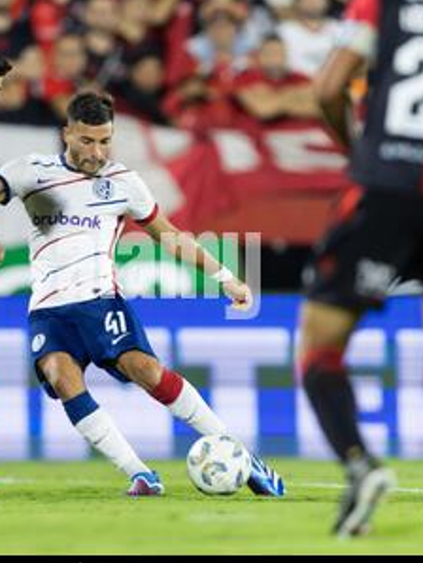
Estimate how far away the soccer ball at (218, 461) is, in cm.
932.0
